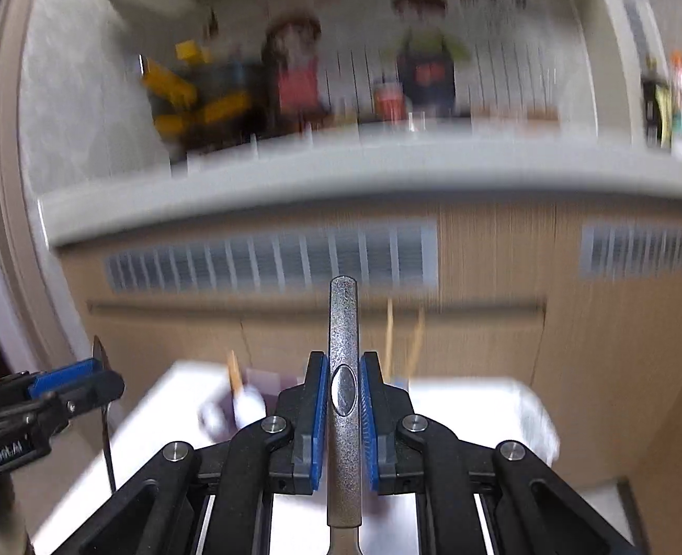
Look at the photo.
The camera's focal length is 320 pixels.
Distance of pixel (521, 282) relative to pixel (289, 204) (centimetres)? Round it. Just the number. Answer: 31
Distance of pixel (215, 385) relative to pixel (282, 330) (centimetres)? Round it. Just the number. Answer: 15
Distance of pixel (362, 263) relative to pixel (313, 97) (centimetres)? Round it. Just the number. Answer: 68
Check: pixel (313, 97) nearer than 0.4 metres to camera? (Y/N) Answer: N.
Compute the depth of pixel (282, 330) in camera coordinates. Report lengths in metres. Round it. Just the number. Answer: 0.46
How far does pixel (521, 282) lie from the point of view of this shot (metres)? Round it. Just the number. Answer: 0.36
